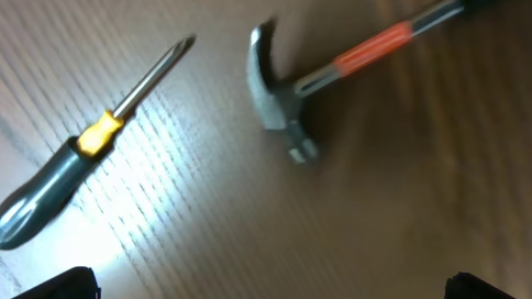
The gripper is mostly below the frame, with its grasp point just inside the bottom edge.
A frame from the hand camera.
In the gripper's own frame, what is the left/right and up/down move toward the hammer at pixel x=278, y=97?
To line the gripper up with the hammer at pixel x=278, y=97 in its own frame, it should move 0.3 centimeters to the right and 2.8 centimeters up.
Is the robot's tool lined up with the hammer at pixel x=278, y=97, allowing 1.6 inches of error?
Yes
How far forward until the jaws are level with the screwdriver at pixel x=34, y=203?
The screwdriver at pixel x=34, y=203: 8.3 centimeters.
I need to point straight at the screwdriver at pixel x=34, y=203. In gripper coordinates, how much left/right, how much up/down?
You'd move 12.2 centimeters to the left and 2.6 centimeters down.
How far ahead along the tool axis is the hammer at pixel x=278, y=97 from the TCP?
About 9.1 centimeters.
